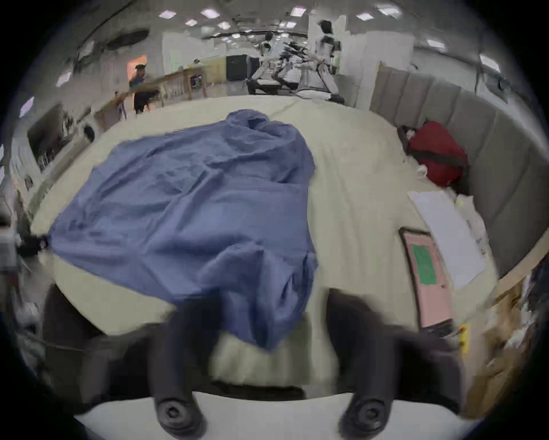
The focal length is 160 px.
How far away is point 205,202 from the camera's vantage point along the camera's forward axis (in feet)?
0.643

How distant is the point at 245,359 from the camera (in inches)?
4.35

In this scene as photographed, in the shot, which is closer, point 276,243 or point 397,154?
point 276,243

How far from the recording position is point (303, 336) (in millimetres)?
125

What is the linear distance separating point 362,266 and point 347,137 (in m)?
0.383

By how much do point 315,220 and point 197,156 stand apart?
242mm

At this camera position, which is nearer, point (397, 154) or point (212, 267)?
point (212, 267)

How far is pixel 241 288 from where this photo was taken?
0.141 m

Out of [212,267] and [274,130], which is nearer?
[212,267]

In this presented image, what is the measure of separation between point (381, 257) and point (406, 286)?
5.3 centimetres

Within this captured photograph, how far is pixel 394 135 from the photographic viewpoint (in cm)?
47.8

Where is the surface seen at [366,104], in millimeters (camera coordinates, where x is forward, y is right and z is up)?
(2045, 1591, 2006)

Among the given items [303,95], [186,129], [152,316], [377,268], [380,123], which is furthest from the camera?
[303,95]

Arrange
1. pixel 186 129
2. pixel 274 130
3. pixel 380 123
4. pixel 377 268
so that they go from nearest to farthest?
pixel 377 268 < pixel 274 130 < pixel 186 129 < pixel 380 123

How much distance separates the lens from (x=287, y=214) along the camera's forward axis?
190 millimetres

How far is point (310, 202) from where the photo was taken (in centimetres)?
22.7

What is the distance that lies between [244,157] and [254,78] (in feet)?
12.394

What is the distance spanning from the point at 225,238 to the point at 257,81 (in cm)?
382.0

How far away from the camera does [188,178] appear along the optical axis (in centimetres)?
22.7

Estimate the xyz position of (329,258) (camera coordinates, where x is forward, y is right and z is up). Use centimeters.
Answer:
(17.7, 6.3, -4.3)

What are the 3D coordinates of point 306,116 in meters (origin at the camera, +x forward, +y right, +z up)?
(0.497, 0.112, 0.372)

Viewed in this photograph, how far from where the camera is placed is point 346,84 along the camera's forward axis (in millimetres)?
2315

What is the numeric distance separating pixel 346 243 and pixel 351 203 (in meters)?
0.073
